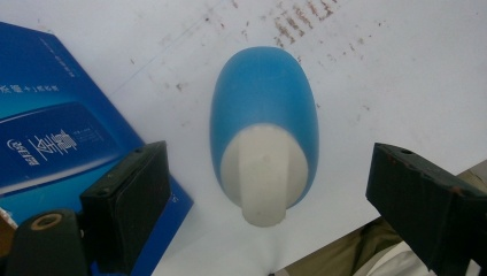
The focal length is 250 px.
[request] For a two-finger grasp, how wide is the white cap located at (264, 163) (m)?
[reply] 0.030 m
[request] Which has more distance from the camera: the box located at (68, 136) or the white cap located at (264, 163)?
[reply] The box
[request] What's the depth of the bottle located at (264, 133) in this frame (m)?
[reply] 0.089 m
